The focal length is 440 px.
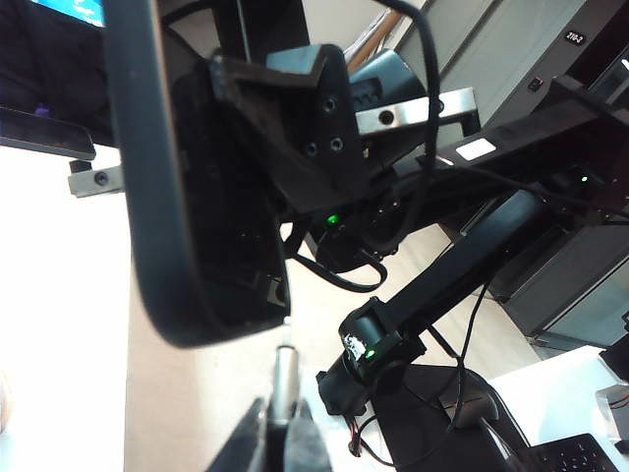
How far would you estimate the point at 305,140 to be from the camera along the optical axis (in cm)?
18.3

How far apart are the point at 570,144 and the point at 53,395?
48.4 cm

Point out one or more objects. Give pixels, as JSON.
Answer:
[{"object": "black phone", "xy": [198, 206]}]

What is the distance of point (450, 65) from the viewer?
159.70 inches

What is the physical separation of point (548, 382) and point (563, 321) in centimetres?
298.9

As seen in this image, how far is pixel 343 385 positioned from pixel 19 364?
12.75 inches

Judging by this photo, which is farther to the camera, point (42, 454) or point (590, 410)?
point (590, 410)

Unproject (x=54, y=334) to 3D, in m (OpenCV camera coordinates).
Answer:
(-0.255, 0.093, 0.427)

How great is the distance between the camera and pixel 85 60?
710 mm

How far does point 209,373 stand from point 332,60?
4.904ft

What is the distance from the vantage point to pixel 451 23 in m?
4.111

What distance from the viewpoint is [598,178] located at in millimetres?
381

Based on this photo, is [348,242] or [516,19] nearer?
[348,242]

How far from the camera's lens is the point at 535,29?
139.07 inches

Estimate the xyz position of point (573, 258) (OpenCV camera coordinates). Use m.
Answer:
(1.816, 0.152, 3.254)

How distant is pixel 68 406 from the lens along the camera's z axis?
1.257 feet

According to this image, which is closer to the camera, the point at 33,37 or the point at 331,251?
the point at 331,251

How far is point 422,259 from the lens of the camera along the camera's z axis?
3.338 meters
